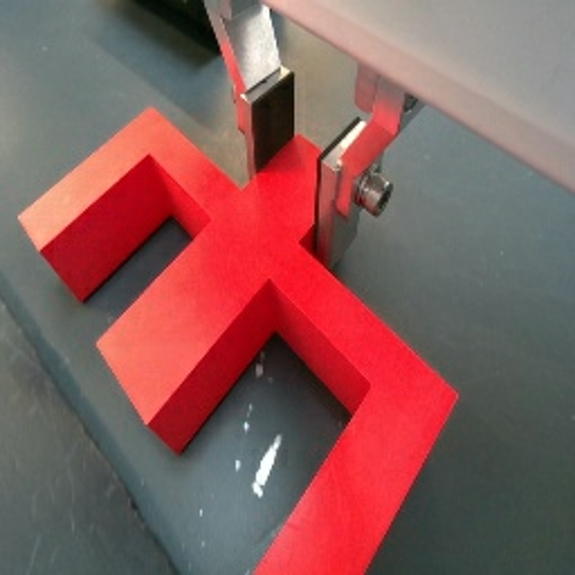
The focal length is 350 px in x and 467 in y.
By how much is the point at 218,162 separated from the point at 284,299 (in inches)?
3.59

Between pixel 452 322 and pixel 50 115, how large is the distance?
9.76 inches

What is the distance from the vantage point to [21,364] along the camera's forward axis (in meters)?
0.135

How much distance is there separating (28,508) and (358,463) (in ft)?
0.325

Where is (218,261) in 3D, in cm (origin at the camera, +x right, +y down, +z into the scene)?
(-2.4, -0.7, 13.5)

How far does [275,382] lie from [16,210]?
160mm

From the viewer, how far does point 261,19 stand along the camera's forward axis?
0.133 meters

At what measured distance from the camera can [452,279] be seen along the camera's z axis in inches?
6.17

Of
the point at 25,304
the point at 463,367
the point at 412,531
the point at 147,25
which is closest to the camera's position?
the point at 412,531

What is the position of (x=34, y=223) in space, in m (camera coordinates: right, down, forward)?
(-0.106, -0.020, 0.149)

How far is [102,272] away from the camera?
6.41 inches

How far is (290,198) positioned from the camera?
14.6cm

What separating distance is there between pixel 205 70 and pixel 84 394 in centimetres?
16.8

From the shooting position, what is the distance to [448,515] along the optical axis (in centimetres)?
11.9

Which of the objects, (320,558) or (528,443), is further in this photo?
(528,443)

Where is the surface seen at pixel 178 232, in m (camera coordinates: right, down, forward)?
(-0.052, -0.021, 0.177)

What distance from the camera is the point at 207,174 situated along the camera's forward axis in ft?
0.510

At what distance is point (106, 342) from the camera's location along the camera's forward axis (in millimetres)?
124

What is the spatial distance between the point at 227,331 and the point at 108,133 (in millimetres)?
144

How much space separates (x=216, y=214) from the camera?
144 millimetres

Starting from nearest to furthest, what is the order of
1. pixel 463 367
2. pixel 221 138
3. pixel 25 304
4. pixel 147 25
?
pixel 463 367 < pixel 25 304 < pixel 221 138 < pixel 147 25

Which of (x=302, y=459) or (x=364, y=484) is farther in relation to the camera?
(x=302, y=459)

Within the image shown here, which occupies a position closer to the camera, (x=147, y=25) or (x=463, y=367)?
(x=463, y=367)
